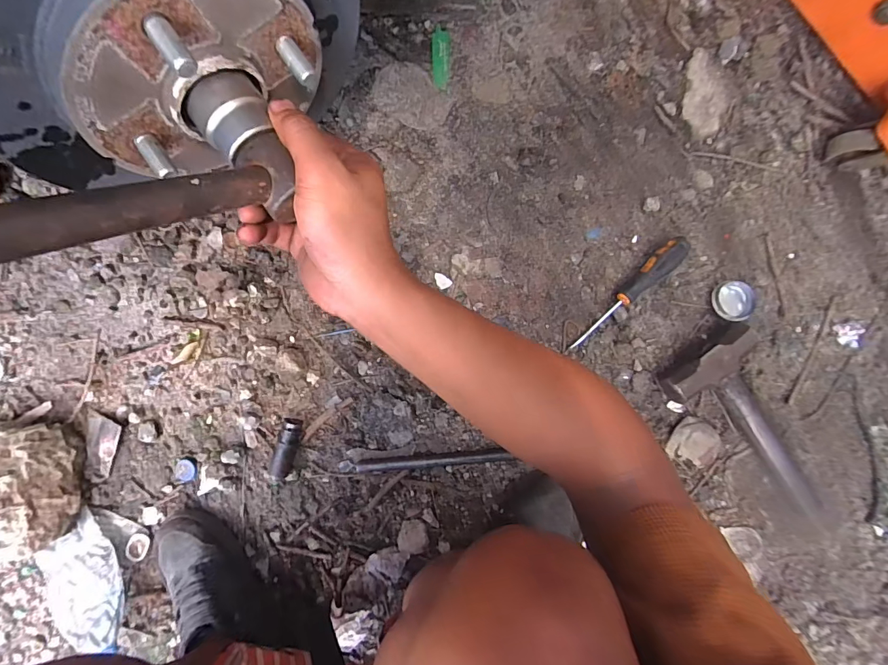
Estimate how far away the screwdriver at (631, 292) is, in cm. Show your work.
Edges: (573, 351), (686, 239)
True span across the line of sight ~ 21.0 cm
Span in pixels = sqrt((686 - 573)**2 + (351 - 239)**2) = 159 px
Focal length ~ 410 px
Distance = focal length * true span / span in pixels = 410 * 21.0 / 159 = 54.2 cm
